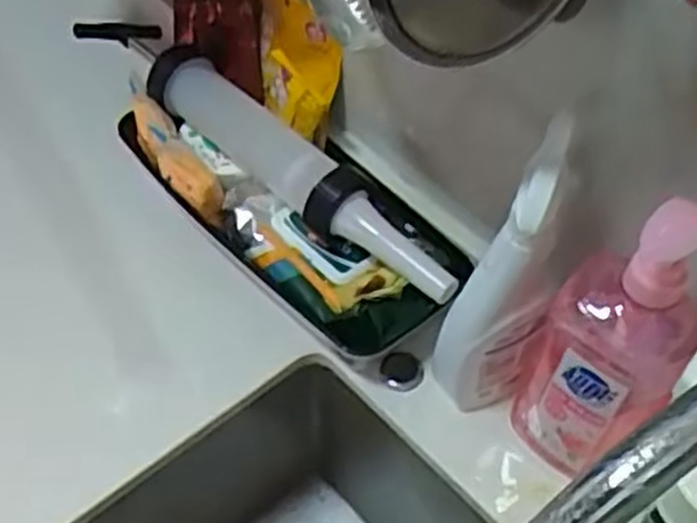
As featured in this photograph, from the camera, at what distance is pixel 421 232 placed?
756mm

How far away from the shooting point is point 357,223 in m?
0.677

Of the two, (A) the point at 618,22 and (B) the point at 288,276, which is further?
(B) the point at 288,276

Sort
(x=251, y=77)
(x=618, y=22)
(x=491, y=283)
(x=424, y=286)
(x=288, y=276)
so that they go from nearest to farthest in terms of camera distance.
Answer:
(x=618, y=22) → (x=491, y=283) → (x=424, y=286) → (x=288, y=276) → (x=251, y=77)

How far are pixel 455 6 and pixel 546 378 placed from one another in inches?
10.49

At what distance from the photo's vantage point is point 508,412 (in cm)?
70.0

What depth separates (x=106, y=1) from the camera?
95.9 centimetres

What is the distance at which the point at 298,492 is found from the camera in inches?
34.43

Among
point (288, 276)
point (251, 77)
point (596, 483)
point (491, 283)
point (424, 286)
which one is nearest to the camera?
point (596, 483)

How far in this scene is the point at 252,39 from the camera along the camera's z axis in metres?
0.809

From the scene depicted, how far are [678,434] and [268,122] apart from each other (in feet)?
1.813

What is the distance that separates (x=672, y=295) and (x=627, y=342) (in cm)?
6.0

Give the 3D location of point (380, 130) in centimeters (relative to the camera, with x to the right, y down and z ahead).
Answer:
(3.0, -12.2, 80.2)

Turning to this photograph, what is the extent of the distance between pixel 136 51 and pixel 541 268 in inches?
18.26

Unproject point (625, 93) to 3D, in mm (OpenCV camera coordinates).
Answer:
(179, -109, 549)

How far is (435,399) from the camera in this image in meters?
0.715

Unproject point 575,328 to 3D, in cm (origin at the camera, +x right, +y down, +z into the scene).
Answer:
(15.0, 4.4, 55.9)

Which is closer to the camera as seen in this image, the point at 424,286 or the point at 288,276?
the point at 424,286

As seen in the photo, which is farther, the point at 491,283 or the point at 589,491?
the point at 491,283

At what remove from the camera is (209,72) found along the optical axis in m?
0.788

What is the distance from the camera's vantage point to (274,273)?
737 mm

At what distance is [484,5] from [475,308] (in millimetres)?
211

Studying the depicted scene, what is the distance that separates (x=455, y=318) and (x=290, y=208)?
202 mm
